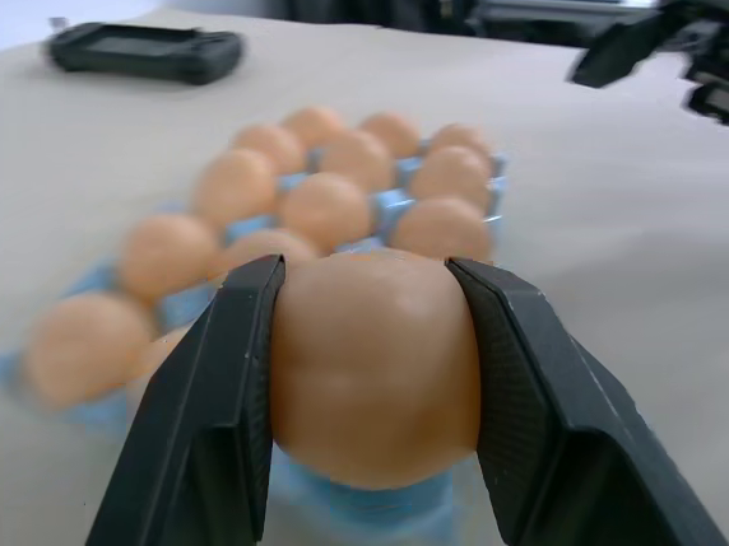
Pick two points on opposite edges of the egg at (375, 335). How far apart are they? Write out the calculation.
True size ≈ 4.0 cm
Opposite edges: (375, 252), (375, 489)
Apparent size = 489 - 252 = 237 px
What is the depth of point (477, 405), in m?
0.08
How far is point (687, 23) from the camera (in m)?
0.23
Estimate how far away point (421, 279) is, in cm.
8.7
